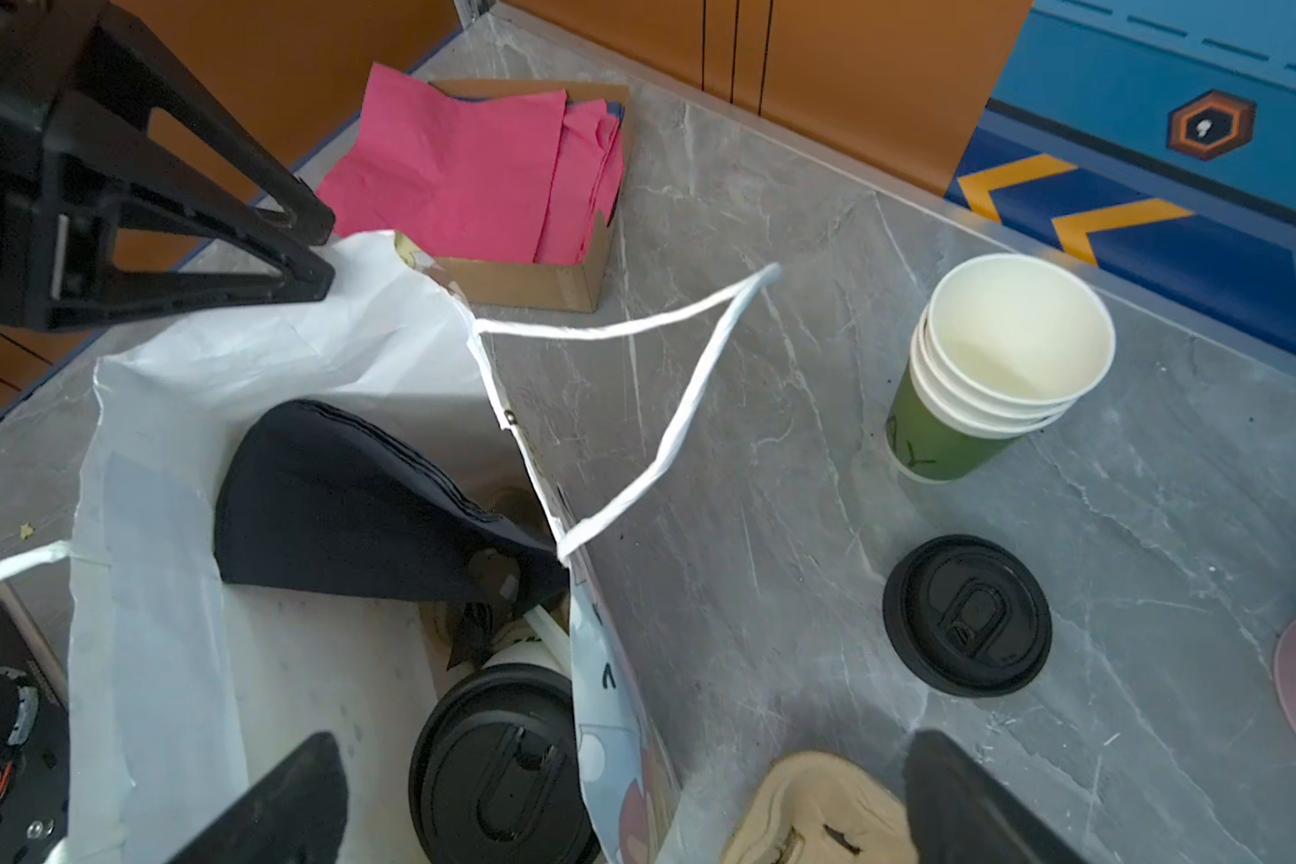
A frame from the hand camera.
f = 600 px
breadth of the loose lid at column 969, row 616 (cm) = 9.1
deeper object, the loose lid at column 969, row 616 vs the pink napkins at column 474, row 173 = pink napkins
